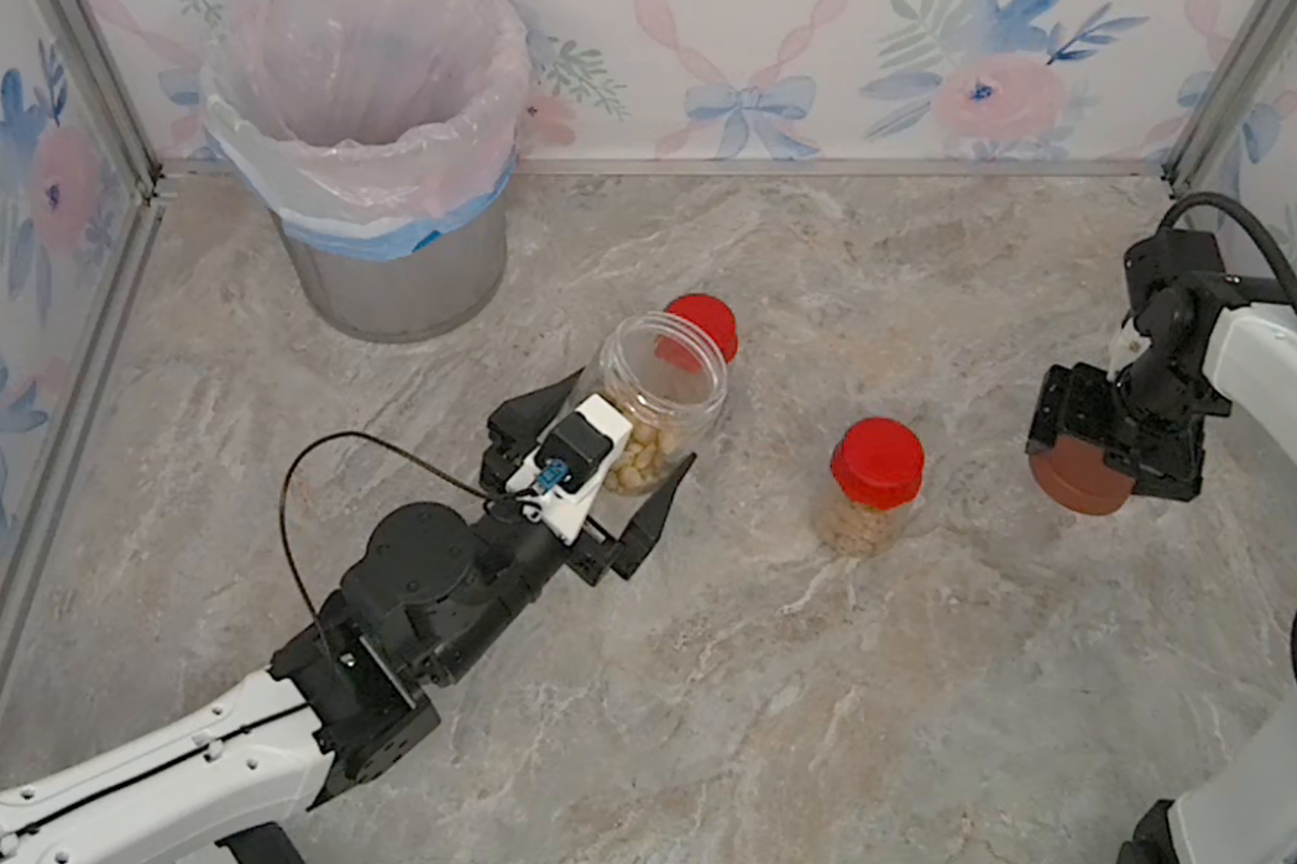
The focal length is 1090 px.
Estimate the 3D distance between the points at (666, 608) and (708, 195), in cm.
48.1
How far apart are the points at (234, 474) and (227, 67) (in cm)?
36.6
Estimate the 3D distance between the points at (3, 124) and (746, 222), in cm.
73.5
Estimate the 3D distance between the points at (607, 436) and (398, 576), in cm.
13.3
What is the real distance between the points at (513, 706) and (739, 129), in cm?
67.0
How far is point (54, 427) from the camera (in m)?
1.081
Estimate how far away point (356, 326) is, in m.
1.074
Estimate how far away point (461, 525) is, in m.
0.576
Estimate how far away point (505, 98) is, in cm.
89.9
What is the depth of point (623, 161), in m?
1.263
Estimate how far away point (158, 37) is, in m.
1.139
